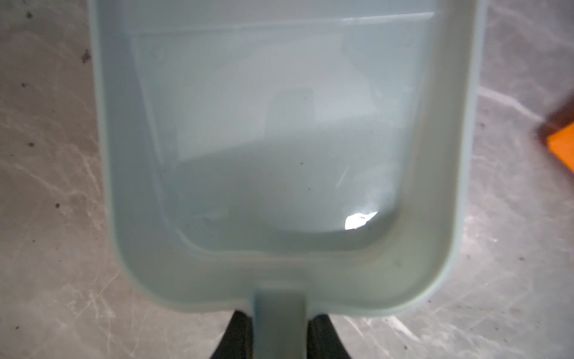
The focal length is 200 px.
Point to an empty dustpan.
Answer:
[279, 140]

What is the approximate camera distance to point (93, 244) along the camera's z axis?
0.111 metres

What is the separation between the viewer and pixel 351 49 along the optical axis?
0.076 meters

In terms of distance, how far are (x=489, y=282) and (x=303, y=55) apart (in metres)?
0.124

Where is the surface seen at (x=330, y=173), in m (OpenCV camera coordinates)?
(0.022, -0.001, 0.087)

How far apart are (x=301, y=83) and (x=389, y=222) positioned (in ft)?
0.222

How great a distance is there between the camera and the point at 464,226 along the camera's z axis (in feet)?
0.285

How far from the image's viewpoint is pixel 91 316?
0.122 metres

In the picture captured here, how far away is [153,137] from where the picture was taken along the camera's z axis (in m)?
0.090

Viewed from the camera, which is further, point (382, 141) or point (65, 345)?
point (65, 345)

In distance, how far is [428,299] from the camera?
0.313ft

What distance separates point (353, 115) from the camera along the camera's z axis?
0.266 ft

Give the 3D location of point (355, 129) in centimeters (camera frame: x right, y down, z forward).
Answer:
(3.1, -1.8, 8.2)

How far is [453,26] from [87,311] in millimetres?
226

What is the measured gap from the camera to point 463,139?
8.0 centimetres

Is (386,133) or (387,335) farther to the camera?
(387,335)

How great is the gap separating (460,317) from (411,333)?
0.023m
